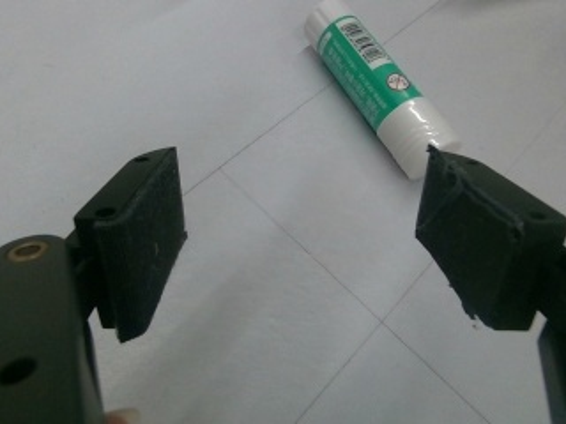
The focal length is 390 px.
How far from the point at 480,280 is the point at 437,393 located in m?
0.069

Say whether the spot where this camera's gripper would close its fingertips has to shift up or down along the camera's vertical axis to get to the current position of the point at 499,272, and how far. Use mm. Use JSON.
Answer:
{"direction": "down", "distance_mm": 17}

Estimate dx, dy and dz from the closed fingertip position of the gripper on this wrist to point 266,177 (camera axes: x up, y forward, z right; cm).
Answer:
(1.1, 6.1, -1.0)

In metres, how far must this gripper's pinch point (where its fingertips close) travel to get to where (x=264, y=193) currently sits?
0.059

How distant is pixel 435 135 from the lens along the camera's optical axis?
0.157 m

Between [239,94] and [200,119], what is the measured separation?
0.94 inches

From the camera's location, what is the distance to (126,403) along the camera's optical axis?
0.412ft

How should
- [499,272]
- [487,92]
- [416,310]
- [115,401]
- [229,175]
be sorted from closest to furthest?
[499,272] → [115,401] → [416,310] → [229,175] → [487,92]

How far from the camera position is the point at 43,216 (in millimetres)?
152

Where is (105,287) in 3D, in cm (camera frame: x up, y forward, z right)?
(-1.6, 8.0, -3.7)

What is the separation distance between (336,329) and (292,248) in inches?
1.40

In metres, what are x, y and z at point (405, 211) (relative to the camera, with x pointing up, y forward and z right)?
(0.000, 0.167, 0.053)

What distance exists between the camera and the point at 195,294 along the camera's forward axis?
144 mm

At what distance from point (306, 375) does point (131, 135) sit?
12.7cm

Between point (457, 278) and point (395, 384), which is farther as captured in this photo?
point (395, 384)

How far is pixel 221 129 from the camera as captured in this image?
17.9cm

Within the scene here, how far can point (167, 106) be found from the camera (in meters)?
0.182

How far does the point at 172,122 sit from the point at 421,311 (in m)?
0.135

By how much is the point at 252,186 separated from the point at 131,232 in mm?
91

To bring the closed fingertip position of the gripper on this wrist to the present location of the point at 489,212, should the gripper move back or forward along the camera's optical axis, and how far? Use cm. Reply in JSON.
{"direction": "back", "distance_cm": 2.5}

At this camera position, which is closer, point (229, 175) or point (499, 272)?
point (499, 272)

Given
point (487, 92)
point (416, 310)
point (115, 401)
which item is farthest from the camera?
point (487, 92)

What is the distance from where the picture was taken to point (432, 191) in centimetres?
10.6

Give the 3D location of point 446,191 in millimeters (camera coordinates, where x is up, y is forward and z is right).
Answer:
(5, 99, 42)

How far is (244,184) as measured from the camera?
0.547ft

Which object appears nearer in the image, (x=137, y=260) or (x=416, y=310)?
(x=137, y=260)

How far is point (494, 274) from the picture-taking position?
3.25 inches
